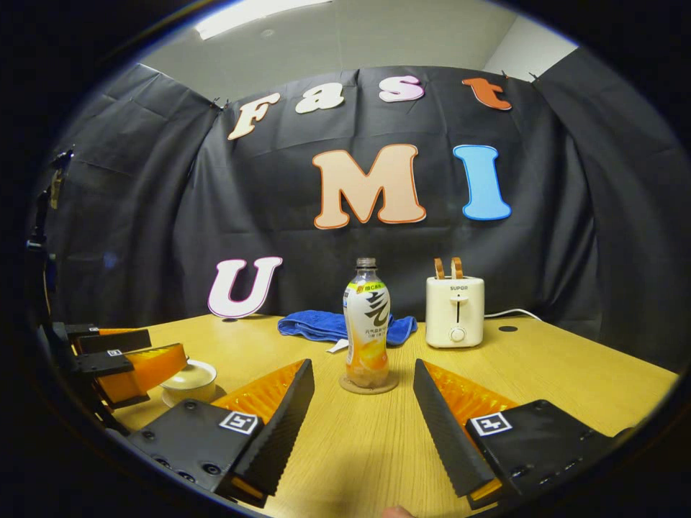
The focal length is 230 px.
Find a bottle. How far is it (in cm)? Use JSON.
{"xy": [365, 293], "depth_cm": 30.8}
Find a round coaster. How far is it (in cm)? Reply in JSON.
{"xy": [345, 382], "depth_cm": 33.2}
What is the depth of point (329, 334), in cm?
56.2
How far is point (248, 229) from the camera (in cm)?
90.3
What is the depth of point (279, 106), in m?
0.824
